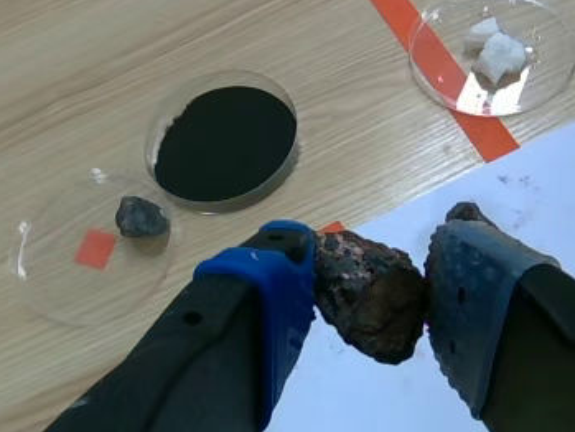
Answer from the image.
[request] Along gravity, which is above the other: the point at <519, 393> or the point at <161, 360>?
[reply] The point at <161, 360>.
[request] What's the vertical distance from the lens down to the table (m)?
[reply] ~0.30 meters.
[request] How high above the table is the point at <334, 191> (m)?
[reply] ~0.00 meters.
